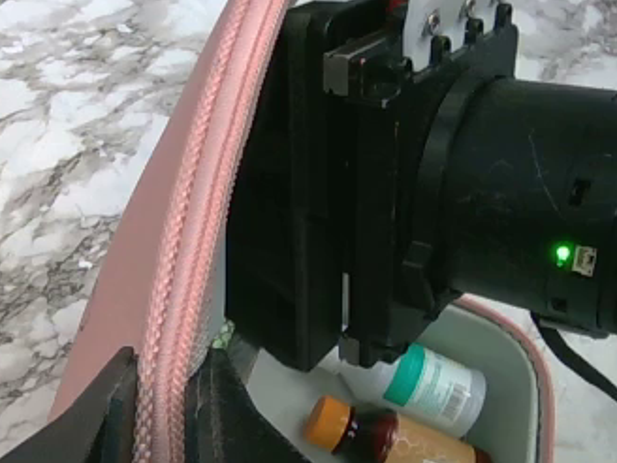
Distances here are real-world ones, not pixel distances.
What is the distance between the point at (243,98) and the point at (411,57), measured point to point? Answer in a sentence.
Answer: Measured in 3D, the distance from the point at (243,98) to the point at (411,57) is 4.4 centimetres.
Are the camera and the point at (177,394) separated by more than 23 centimetres?
Answer: No
What distance is the point at (25,119) from the camera at? Answer in a sentence.
Answer: Along the camera's viewing axis, the point at (25,119) is 48.9 centimetres out.
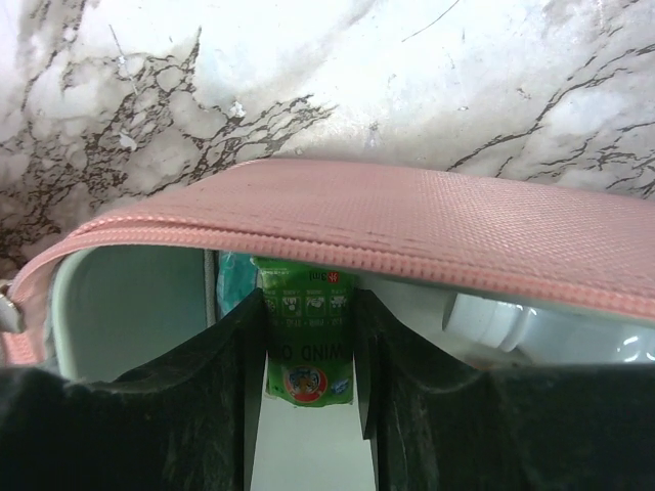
What is the distance between the point at (201,27) and the point at (179,89), measured point to point? Answer in a sentence.
Answer: Measured in 3D, the distance from the point at (201,27) to the point at (179,89) is 2.5 centimetres.
Are the camera and the point at (567,271) separated by more than 10 centimetres?
Answer: No
What distance is the point at (179,89) from the camera at? Answer in a sentence.
Answer: Along the camera's viewing axis, the point at (179,89) is 15.9 centimetres out.
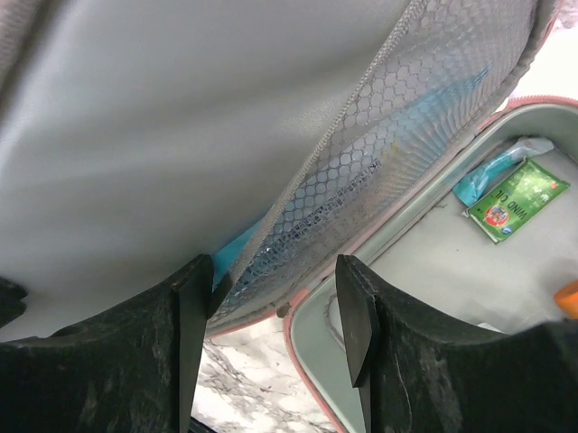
What is the distance between the point at (281,168) and the point at (76,215), measured point to point? Answer in a sentence.
Answer: Measured in 3D, the distance from the point at (281,168) to the point at (76,215) is 5.8 centimetres.
Are the camera and the point at (76,215) separated by more than 5 centimetres?
Answer: Yes
What distance is the point at (281,168) from the camera at? Answer in a sentence.
Answer: Along the camera's viewing axis, the point at (281,168) is 11.3 centimetres out.
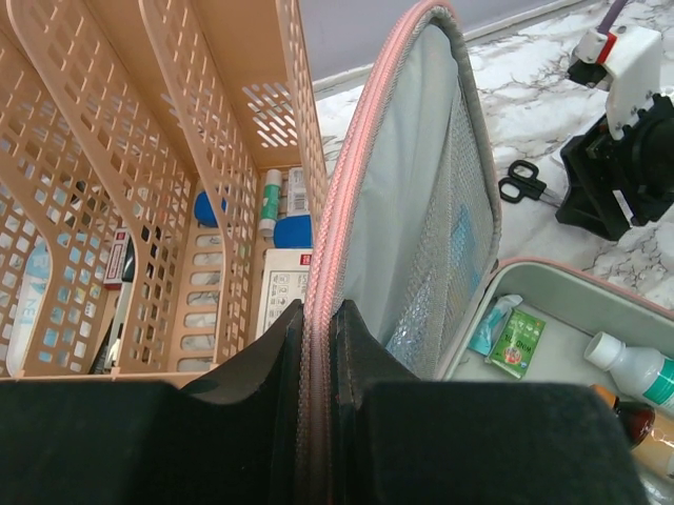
What is the distance between the point at (90,226) and the point at (501,129), measured point to point? Answer in a sentence.
Answer: Measured in 3D, the distance from the point at (90,226) to the point at (501,129) is 48.7 centimetres.
Are the camera and the point at (218,356) separated by more than 44 centimetres?
Answer: No
What distance is the point at (601,164) from the camera at? Answer in a sentence.
Answer: Along the camera's viewing axis, the point at (601,164) is 33.4 centimetres out.
